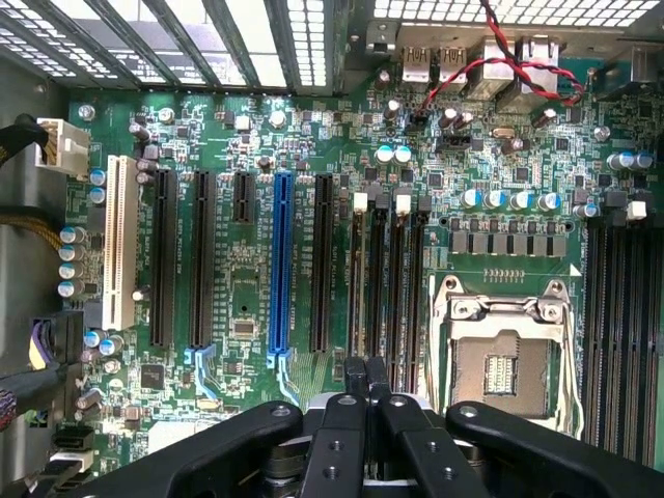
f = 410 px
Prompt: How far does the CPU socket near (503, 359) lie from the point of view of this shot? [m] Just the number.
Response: 0.211

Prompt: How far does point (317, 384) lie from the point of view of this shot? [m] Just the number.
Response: 0.213

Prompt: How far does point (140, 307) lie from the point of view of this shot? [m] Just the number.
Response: 0.212

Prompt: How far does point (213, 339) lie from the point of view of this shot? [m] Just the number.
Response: 0.213

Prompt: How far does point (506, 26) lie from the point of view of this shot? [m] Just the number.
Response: 0.175

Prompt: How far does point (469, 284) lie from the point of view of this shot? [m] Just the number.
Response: 0.212

